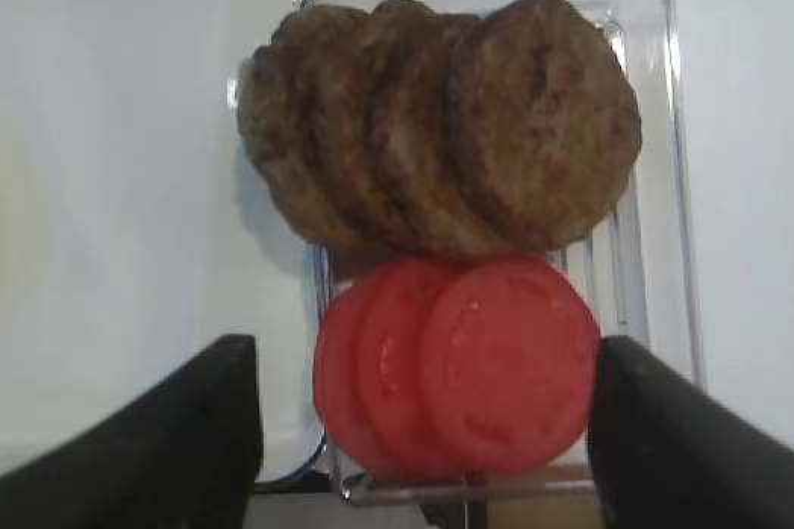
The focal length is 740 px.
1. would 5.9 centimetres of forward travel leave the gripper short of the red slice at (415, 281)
yes
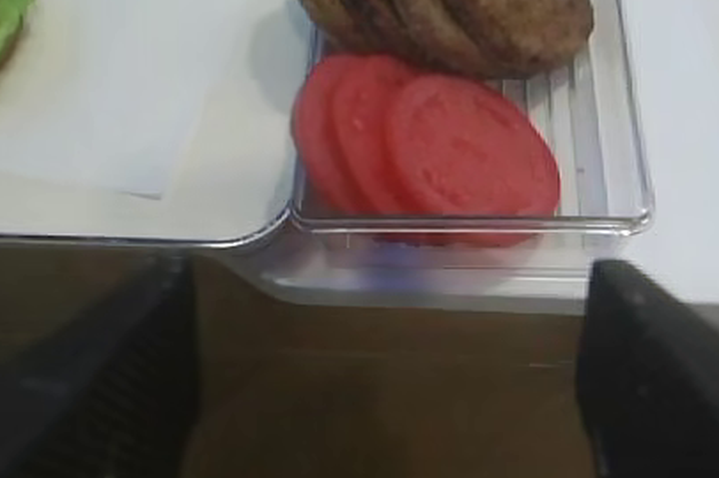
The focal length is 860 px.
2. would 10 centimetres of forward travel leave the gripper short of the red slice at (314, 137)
yes
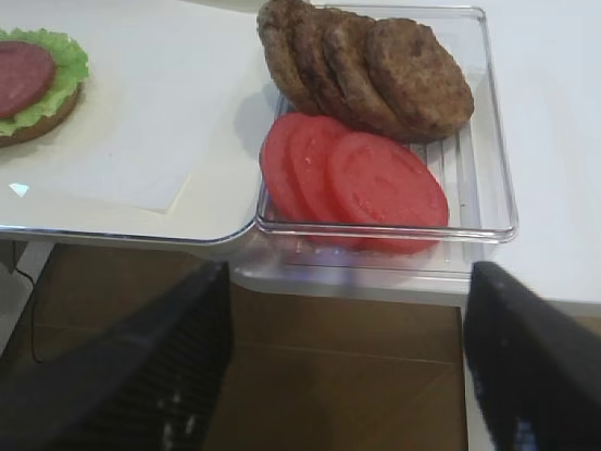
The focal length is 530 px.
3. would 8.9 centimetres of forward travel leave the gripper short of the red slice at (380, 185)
yes
